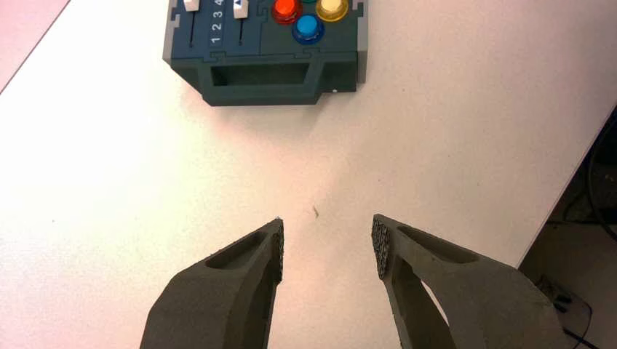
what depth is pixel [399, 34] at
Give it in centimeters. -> ~39.1 centimeters
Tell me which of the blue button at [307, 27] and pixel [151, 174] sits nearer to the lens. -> the blue button at [307, 27]
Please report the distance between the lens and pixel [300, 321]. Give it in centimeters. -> ~35.7 centimeters
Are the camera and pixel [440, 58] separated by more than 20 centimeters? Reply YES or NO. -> YES
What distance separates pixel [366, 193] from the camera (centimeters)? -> ~36.7 centimeters
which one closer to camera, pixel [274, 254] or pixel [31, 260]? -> pixel [274, 254]
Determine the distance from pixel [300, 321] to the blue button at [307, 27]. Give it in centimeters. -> ~31.5 centimeters
